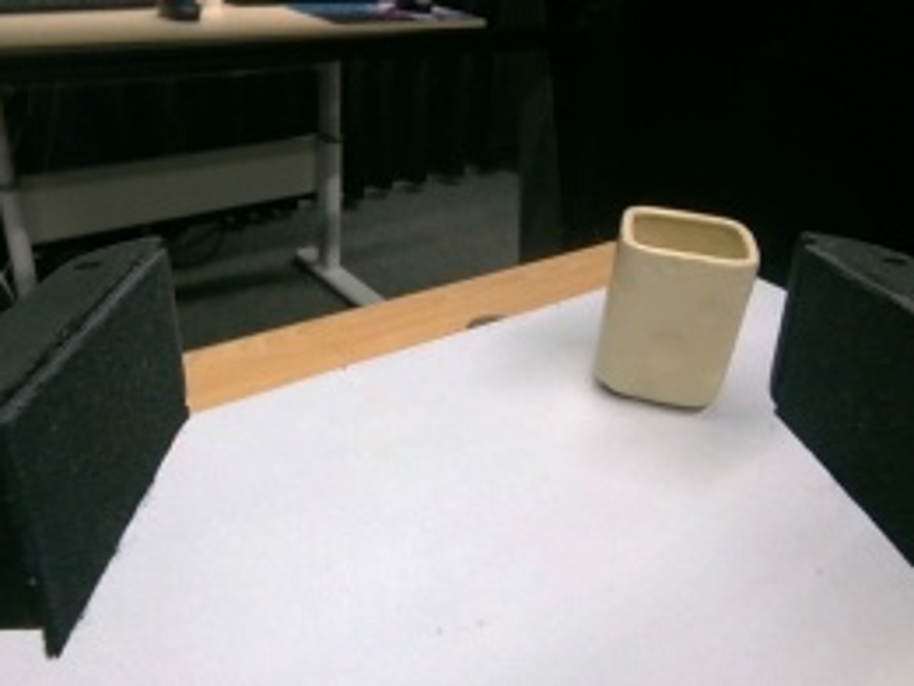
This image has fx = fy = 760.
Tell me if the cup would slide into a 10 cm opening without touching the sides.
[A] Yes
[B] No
A
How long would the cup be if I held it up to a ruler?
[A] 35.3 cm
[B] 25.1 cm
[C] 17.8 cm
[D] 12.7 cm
D
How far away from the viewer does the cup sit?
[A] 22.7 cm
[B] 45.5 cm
B
